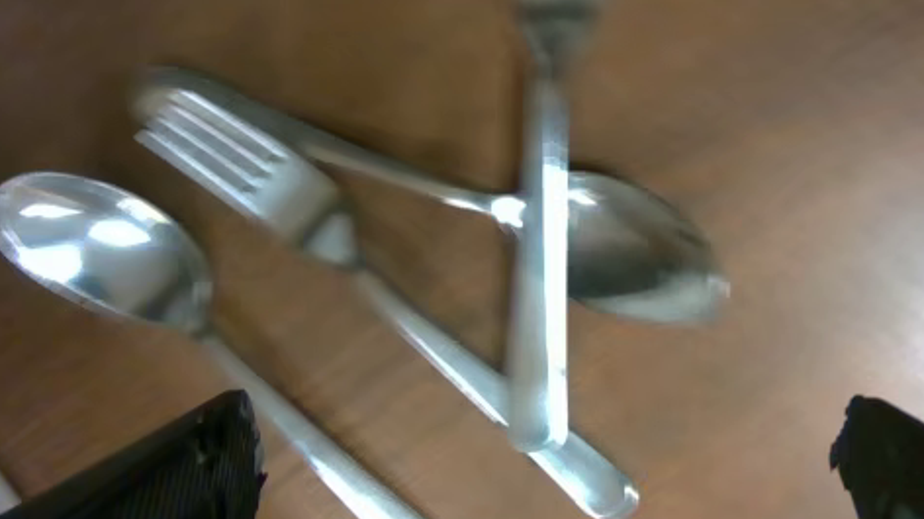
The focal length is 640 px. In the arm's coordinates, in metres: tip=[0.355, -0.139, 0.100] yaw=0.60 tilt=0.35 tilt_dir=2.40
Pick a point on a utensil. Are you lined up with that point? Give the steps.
Utensil: pixel (91, 241)
Spot straight below the gripper: (577, 281)
Gap right in the image ≈ -0.147 m
Gap up in the image ≈ 0.011 m
Image right, in the arm's axes = (cos(yaw), sin(yaw)) = (cos(0.60), sin(0.60)) = (0.825, 0.565)
Image up, in the arm's axes = (-sin(yaw), cos(yaw)) = (-0.565, 0.825)
Move = gap right × image right + gap up × image up = -0.147 × (0.825, 0.565) + 0.011 × (-0.565, 0.825) = (-0.127, -0.074) m
Goal = tip + move = (0.355, -0.139) + (-0.127, -0.074) = (0.228, -0.213) m
Length of the move = √((-0.127)² + (-0.074)²) = 0.147 m
Lined up (within 0.02 m)? 0.147 ≥ 0.02, so no
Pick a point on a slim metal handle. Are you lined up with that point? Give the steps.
Slim metal handle: pixel (386, 516)
Spot straight below the gripper: (577, 281)
Gap right in the image ≈ -0.066 m
Gap up in the image ≈ -0.087 m
Image right, in the arm's axes = (cos(yaw), sin(yaw)) = (cos(0.60), sin(0.60)) = (0.825, 0.565)
Image up, in the arm's axes = (-sin(yaw), cos(yaw)) = (-0.565, 0.825)
Move = gap right × image right + gap up × image up = -0.066 × (0.825, 0.565) + (-0.087) × (-0.565, 0.825) = (-0.005, -0.109) m
Goal = tip + move = (0.355, -0.139) + (-0.005, -0.109) = (0.350, -0.248) m
Length of the move = √((-0.005)² + (-0.109)²) = 0.109 m
Lined up (within 0.02 m)? 0.109 ≥ 0.02, so no
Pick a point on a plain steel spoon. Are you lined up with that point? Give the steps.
Plain steel spoon: pixel (643, 267)
Spot straight below the gripper: (577, 281)
Gap right in the image ≈ 0.019 m
Gap up in the image ≈ 0.006 m
Image right, in the arm's axes = (cos(yaw), sin(yaw)) = (cos(0.60), sin(0.60)) = (0.825, 0.565)
Image up, in the arm's axes = (-sin(yaw), cos(yaw)) = (-0.565, 0.825)
Move = gap right × image right + gap up × image up = 0.019 × (0.825, 0.565) + 0.006 × (-0.565, 0.825) = (0.012, 0.016) m
Goal = tip + move = (0.355, -0.139) + (0.012, 0.016) = (0.367, -0.123) m
Length of the move = √(0.012² + 0.016²) = 0.02000 m
Lined up (within 0.02 m)? 0.02000 ≥ 0.02, so no
